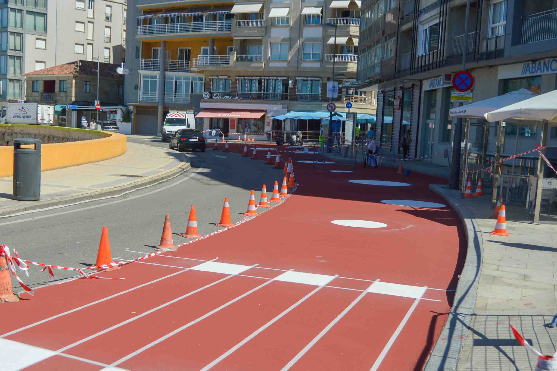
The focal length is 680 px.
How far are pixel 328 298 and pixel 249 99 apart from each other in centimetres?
6340

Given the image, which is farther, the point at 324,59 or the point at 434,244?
the point at 324,59

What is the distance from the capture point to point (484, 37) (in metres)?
30.6

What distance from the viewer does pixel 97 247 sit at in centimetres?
1046

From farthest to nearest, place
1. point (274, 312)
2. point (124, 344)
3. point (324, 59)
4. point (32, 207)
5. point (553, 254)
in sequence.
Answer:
point (324, 59), point (32, 207), point (553, 254), point (274, 312), point (124, 344)

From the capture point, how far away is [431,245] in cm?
1220

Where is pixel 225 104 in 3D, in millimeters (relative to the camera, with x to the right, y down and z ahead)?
(-5534, -8396, 70864)

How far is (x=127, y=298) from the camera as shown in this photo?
24.5 feet

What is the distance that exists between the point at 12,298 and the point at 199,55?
67.9 m

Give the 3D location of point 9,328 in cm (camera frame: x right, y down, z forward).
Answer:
(-254, 135, 617)

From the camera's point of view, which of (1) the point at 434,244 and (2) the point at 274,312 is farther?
(1) the point at 434,244

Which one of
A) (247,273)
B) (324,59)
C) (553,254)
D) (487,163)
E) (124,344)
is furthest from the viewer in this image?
(324,59)

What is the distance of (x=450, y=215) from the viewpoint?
16.5 metres

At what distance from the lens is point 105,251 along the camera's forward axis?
8.89 metres

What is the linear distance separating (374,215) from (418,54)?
86.0 ft

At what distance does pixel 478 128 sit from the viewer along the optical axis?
85.1 feet

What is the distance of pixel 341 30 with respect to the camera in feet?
219

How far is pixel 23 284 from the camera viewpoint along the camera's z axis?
294 inches

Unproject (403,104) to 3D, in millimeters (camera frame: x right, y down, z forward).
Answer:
(8552, -5551, 47693)

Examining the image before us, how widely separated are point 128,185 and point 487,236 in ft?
34.9

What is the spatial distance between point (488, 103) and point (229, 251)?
471 inches

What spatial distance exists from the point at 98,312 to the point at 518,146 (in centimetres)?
2318

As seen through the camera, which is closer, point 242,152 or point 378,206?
point 378,206
